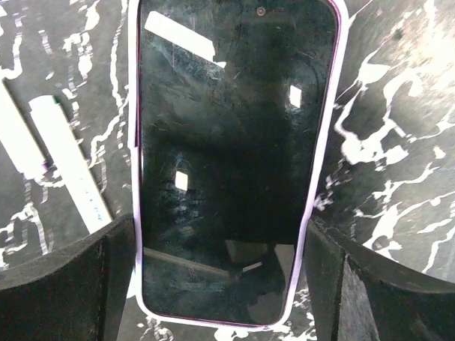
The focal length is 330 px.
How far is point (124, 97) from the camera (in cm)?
15.7
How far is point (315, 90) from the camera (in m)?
0.115
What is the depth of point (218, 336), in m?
0.201
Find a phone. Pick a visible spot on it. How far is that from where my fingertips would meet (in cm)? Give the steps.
Where the fingertips would meet: pixel (220, 221), depth ≈ 14.9 cm
Phone: pixel (235, 60), depth ≈ 11.3 cm
Ahead = object depth − fingertip depth = 11.3 − 14.9 = -3.6 cm
Right of the fingertips ≈ 0.7 cm
Down from the fingertips ≈ -6.0 cm
Total distance = √(ahead² + right² + down²) = √((-3.6)² + 0.7² + (-6.0)²) = 7.0 cm
